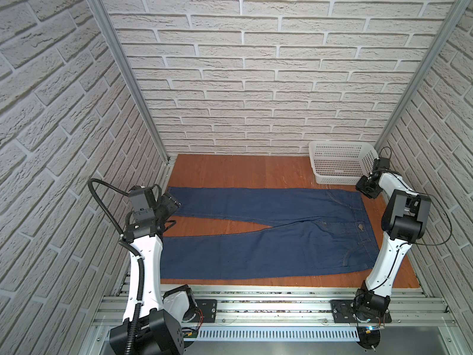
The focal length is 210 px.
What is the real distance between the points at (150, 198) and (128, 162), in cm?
42.8
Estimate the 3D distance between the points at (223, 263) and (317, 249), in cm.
39.0
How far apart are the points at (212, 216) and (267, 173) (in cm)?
38.5
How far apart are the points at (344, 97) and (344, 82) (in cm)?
7.3
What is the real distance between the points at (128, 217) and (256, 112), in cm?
73.8
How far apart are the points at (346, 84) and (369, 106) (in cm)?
17.9
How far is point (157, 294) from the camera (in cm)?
42.0
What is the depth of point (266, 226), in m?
0.969
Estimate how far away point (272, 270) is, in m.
0.845
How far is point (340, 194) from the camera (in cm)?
107.9
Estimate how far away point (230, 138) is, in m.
1.184
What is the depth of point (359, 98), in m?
1.007
